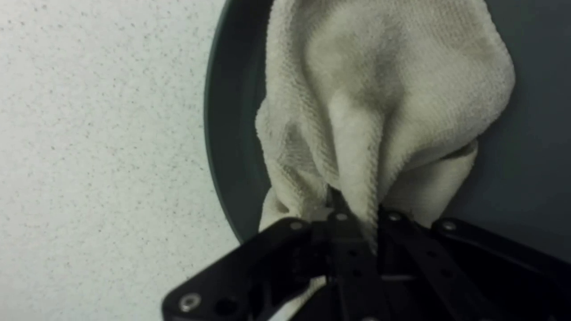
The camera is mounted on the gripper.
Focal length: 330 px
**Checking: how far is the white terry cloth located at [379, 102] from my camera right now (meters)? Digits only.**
0.147

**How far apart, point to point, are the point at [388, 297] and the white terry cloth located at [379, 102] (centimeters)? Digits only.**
8.8

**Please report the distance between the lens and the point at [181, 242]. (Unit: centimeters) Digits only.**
23.6

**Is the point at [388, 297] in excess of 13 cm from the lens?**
no

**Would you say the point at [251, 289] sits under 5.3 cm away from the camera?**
no

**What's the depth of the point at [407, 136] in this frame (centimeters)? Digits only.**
14.2

